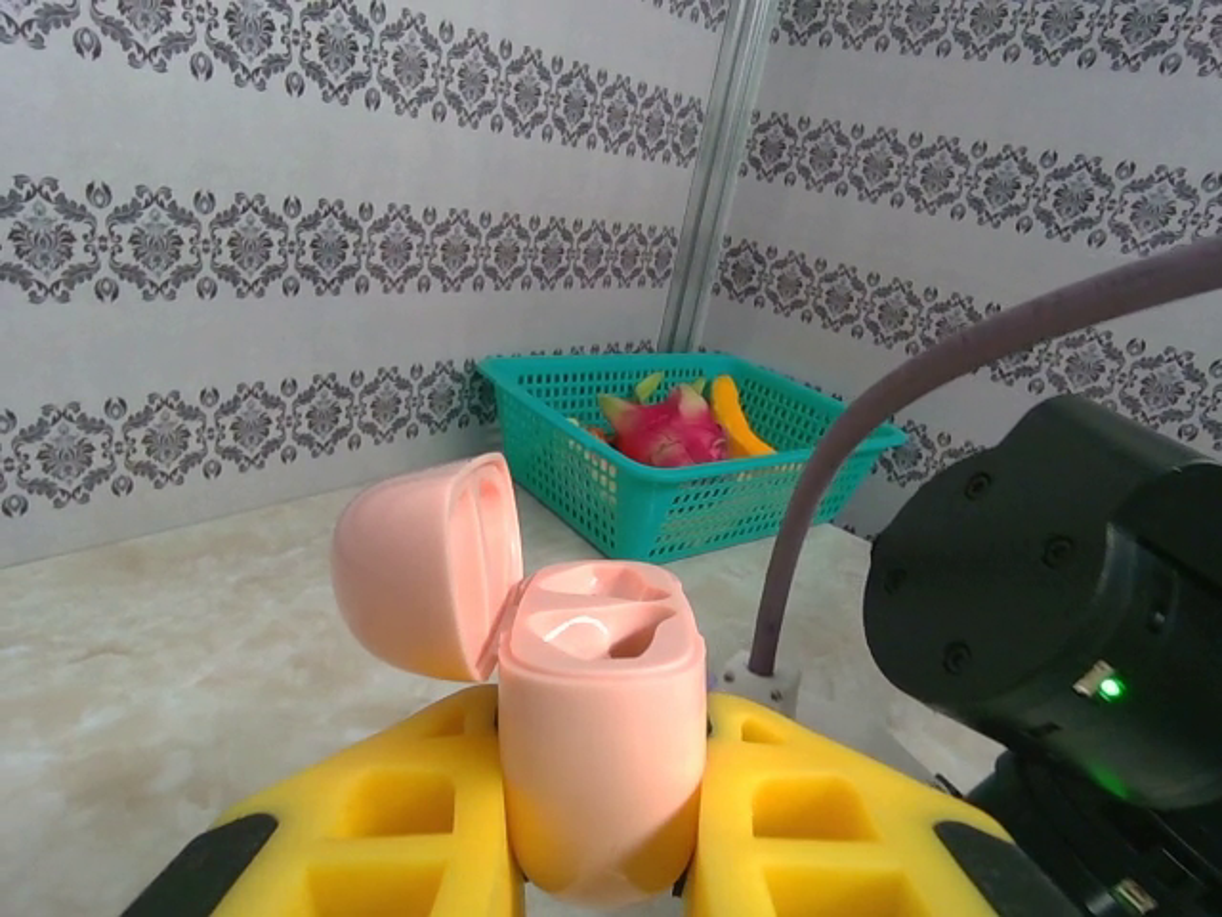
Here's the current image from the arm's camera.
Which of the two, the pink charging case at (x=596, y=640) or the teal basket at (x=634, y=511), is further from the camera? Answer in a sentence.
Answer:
Between the pink charging case at (x=596, y=640) and the teal basket at (x=634, y=511), the more distant from the lens is the teal basket.
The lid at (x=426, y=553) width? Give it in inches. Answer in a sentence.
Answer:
The real-world width of the lid at (x=426, y=553) is close to 1 in.
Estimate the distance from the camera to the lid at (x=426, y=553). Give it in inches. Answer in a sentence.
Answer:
The range from the camera to the lid at (x=426, y=553) is 3 in.
